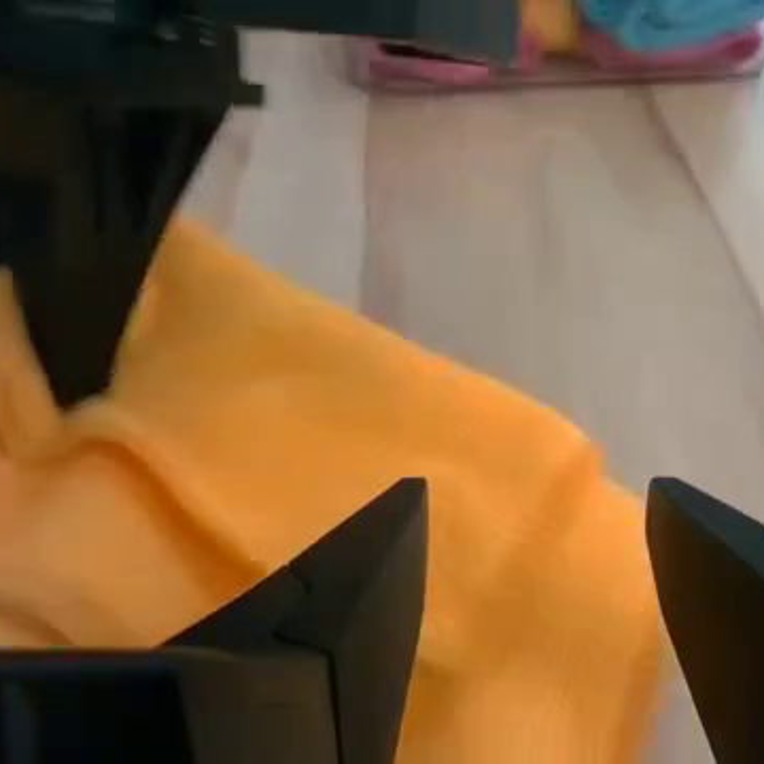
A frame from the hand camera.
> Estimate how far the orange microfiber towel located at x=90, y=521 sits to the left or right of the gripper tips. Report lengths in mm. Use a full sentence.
Taken left-right from the claw, the orange microfiber towel located at x=90, y=521 is located 91 mm left.
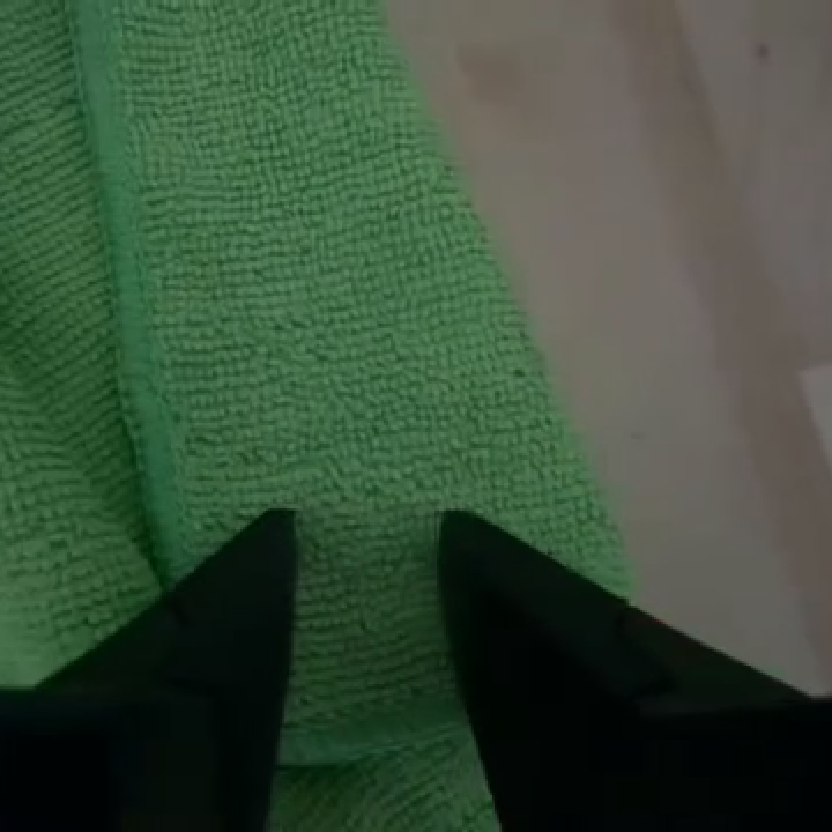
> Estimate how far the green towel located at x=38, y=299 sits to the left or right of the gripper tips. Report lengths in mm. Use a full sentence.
Taken left-right from the claw, the green towel located at x=38, y=299 is located 53 mm left.
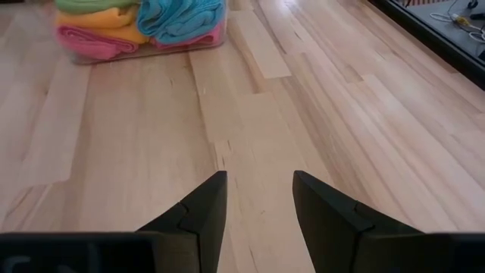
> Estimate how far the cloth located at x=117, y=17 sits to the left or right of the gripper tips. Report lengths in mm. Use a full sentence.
Taken left-right from the claw, the cloth located at x=117, y=17 is located 171 mm left.
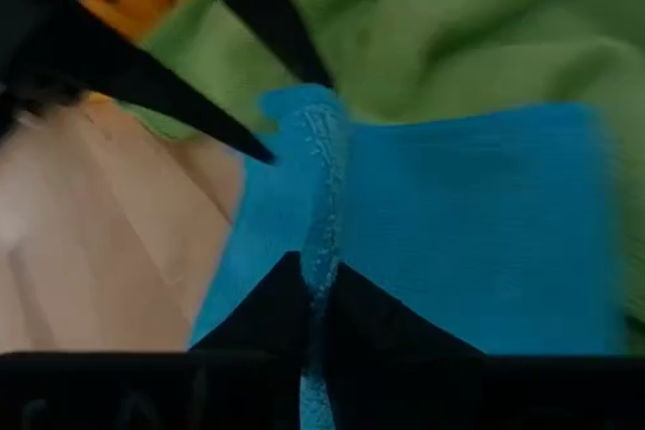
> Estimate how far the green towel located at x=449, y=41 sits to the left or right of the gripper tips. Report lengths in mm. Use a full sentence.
Taken left-right from the claw, the green towel located at x=449, y=41 is located 53 mm right.
